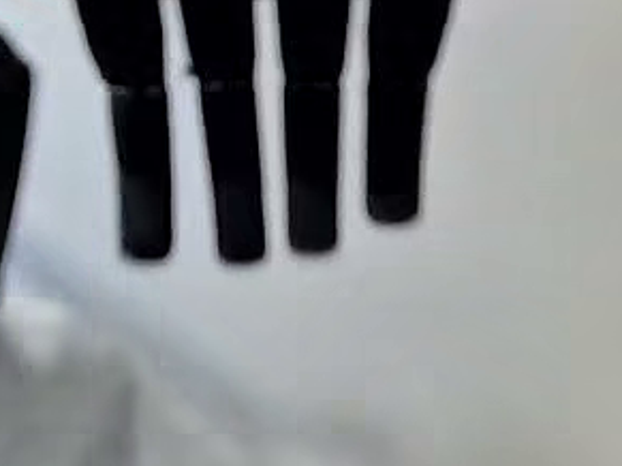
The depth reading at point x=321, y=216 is 5 inches.
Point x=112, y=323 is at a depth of 17 inches.
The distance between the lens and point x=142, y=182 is 5 inches.
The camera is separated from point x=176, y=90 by 17 inches.
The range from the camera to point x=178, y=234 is 17 inches.
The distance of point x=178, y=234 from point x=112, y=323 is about 3 inches.
